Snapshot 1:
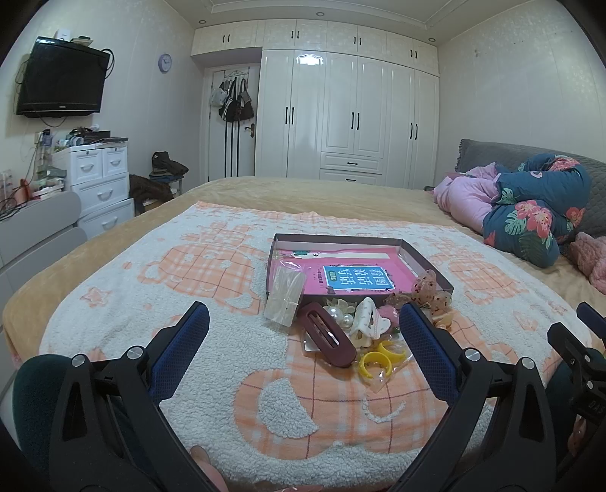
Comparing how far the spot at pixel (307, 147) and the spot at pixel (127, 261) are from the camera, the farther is the spot at pixel (307, 147).
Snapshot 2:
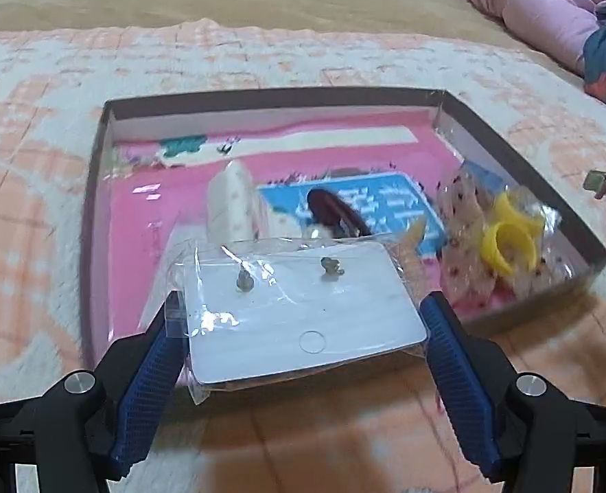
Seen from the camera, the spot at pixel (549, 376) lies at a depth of 0.20 metres.
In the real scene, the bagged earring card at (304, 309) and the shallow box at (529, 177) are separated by 0.26 metres, point to point.
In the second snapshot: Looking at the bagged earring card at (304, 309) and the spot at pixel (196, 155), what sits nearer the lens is the bagged earring card at (304, 309).
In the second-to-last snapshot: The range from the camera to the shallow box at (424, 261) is 0.42 metres.
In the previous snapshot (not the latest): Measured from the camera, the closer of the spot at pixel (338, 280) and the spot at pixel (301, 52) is the spot at pixel (338, 280).
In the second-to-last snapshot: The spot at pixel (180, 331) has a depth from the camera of 0.08 metres.
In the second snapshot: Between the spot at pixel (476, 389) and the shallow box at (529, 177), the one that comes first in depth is the spot at pixel (476, 389).
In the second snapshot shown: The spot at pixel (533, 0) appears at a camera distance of 0.69 metres.
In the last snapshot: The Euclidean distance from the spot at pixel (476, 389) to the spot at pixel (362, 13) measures 0.76 metres.
